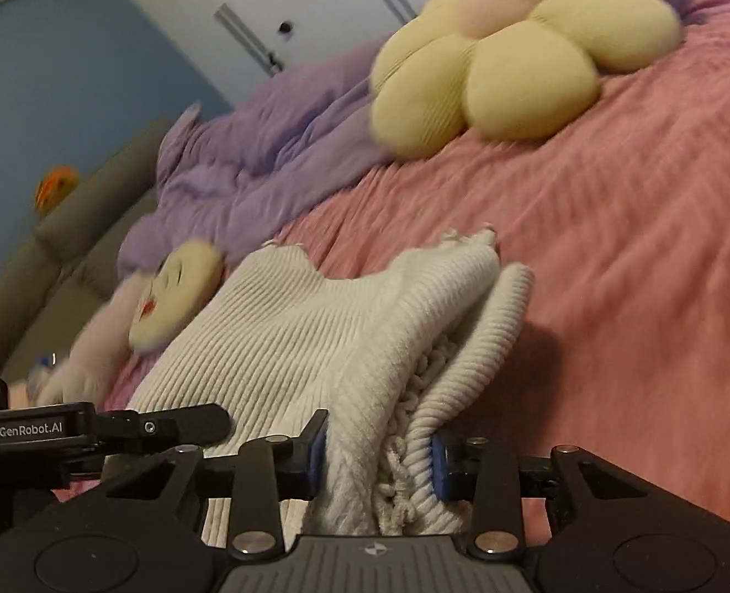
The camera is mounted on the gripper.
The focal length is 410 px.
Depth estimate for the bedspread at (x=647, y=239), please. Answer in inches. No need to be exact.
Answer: 8 in.
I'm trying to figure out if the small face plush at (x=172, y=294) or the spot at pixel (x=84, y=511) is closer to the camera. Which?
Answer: The spot at pixel (x=84, y=511).
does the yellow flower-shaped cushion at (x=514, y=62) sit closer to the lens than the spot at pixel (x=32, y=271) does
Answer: Yep.
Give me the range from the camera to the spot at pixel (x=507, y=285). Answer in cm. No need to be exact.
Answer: 15 cm.
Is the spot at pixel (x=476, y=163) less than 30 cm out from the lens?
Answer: Nope.
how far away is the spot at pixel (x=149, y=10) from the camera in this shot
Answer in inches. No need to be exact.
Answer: 73 in.
